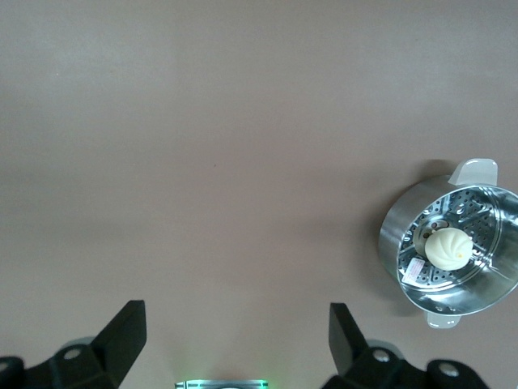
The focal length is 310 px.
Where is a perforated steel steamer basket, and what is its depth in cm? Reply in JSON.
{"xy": [464, 200], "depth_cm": 56.5}
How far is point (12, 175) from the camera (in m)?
0.518
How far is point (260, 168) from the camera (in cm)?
53.7
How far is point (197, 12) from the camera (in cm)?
46.4
